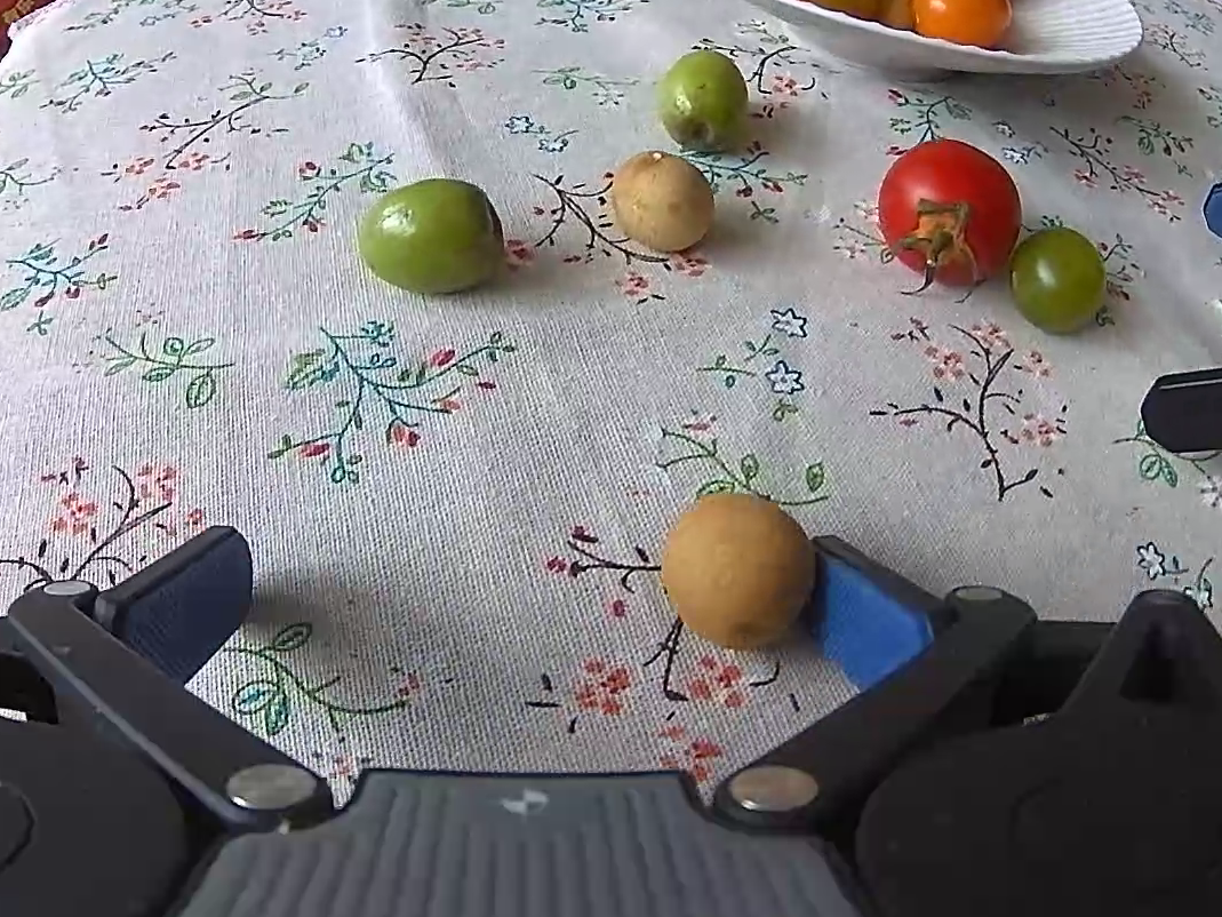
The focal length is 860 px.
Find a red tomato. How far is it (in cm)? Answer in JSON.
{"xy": [949, 209], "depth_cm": 18.6}
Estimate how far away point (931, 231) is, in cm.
18.9
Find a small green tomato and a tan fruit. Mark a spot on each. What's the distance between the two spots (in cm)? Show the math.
Small green tomato: pixel (1056, 277), depth ≈ 18.2 cm
Tan fruit: pixel (661, 200), depth ≈ 20.1 cm
Offset across the image ≈ 10.1 cm
Depth offset = 20.1 − 18.2 = 1.9 cm
Straight-line distance = √(offset across the image² + depth offset²) = √(10.1² + 1.9²) = 10.3 cm
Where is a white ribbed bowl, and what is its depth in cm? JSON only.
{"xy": [1063, 17], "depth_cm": 27.6}
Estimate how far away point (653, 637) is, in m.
0.142
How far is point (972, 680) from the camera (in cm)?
7.4
